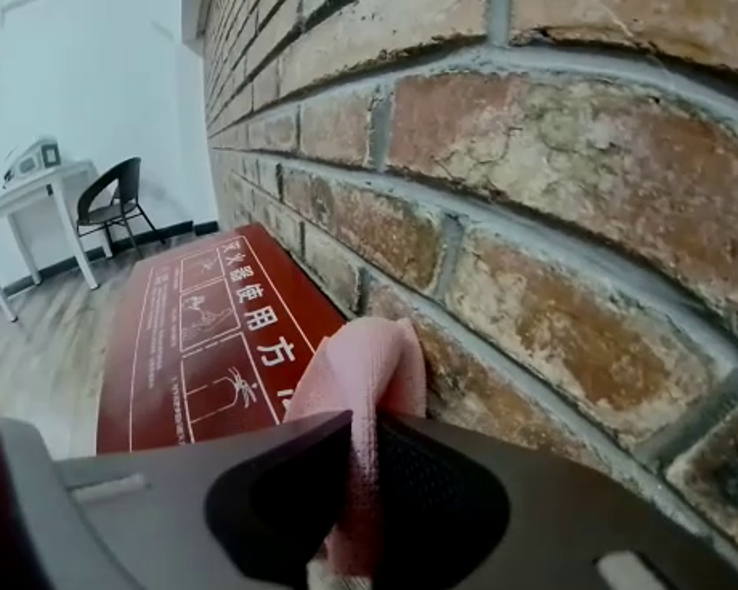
> Give the pixel coordinates of any bricks.
(576, 215)
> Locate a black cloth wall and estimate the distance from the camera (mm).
The camera can't see the black cloth wall from here.
> depth from camera for the surface at (154, 230)
Use mm. Reply in plain English.
Its depth is about 1464 millimeters.
> depth check: the surface at (438, 398) vs the surface at (249, 299), which is farther
Reply in plain English.
The farther one is the surface at (249, 299).
> Any cloth in view?
yep
